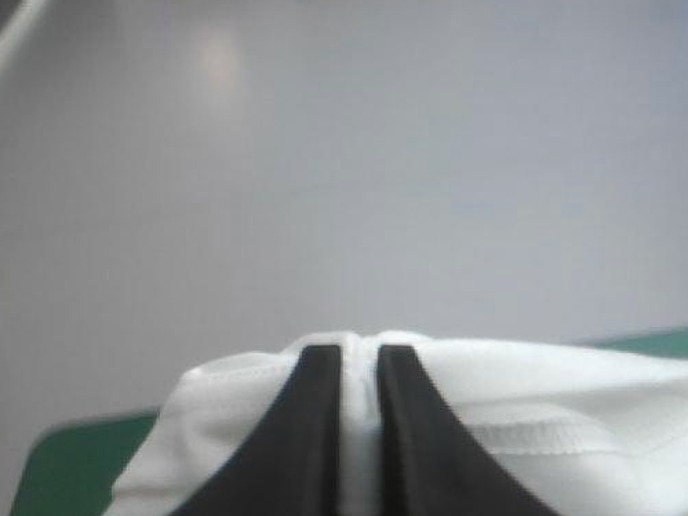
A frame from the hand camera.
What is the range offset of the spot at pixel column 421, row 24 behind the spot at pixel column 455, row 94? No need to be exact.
Estimated 0.7 m.
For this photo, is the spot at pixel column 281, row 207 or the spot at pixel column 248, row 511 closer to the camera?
Closer: the spot at pixel column 248, row 511
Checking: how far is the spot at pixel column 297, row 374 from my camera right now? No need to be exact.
It's 0.1 m away.
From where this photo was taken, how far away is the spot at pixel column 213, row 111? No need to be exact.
Estimated at 3.0 m.
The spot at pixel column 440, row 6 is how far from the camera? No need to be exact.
Around 3.7 m.
